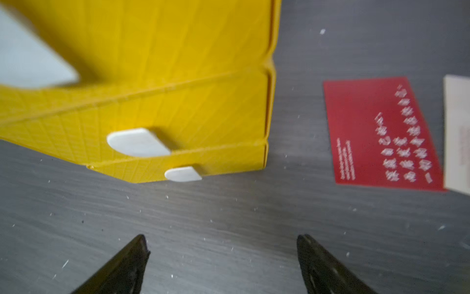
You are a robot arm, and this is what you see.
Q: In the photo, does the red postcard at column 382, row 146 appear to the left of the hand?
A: No.
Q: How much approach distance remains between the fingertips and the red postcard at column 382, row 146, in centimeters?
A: 11 cm.
